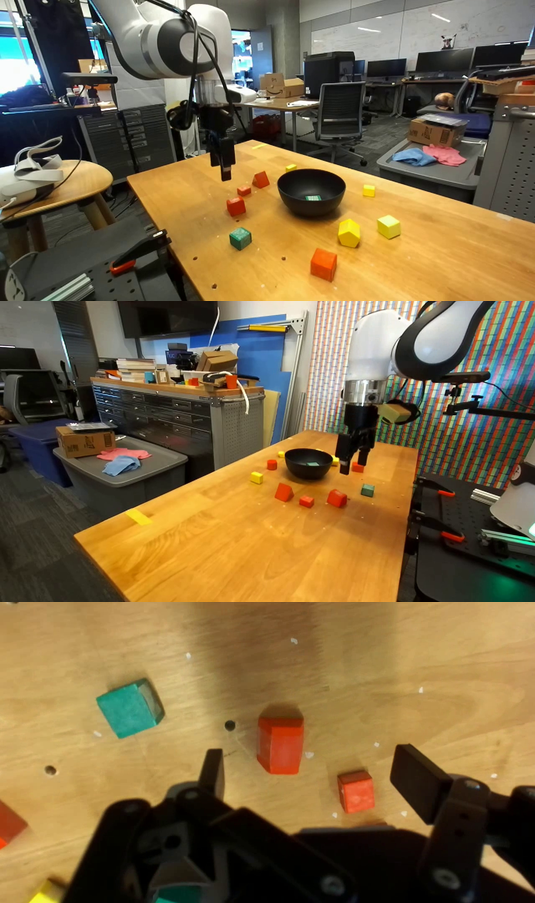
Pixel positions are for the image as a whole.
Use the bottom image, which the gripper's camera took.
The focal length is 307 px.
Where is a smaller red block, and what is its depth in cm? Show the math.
Location: (357, 794)
Edges: (353, 771), (359, 811)
Size in the image = √((359 − 353)² + (811 − 771)²) = 40 px
Real size ≈ 3.8 cm
Depth = focal length × real size ÷ size in the image = 307 × 3.8 ÷ 40 = 29.2 cm
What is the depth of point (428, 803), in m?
0.13
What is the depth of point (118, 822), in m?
0.09
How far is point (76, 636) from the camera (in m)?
0.24
